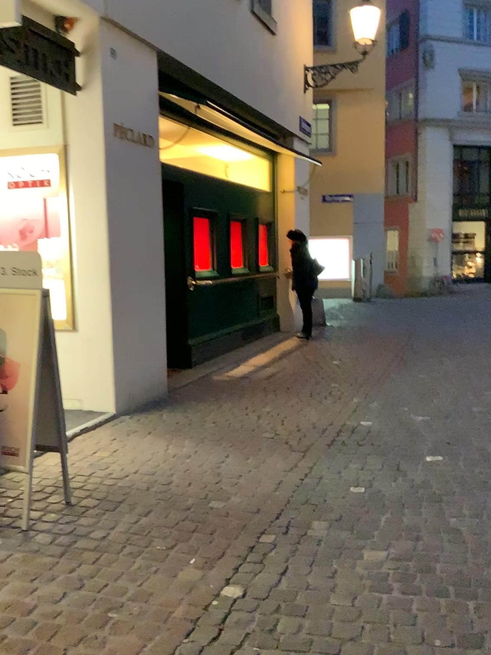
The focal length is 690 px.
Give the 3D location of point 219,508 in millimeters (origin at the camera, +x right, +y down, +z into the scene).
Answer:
(-135, 925, 3538)

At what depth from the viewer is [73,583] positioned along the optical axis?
2760 millimetres

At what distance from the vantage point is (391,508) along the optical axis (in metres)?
3.43

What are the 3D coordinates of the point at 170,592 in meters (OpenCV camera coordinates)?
(-0.29, 1.03, 2.70)

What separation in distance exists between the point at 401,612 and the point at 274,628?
45 centimetres

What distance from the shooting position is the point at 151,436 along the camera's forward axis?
187 inches

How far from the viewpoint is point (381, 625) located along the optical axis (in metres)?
2.39

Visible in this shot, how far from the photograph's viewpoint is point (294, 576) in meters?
2.79

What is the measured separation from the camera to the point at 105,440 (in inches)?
183

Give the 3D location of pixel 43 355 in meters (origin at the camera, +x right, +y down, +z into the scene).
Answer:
(-1.03, 0.14, 3.50)

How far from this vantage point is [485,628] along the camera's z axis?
2323 millimetres

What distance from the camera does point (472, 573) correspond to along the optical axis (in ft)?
8.85

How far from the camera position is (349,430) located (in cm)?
486

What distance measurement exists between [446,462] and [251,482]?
115 centimetres
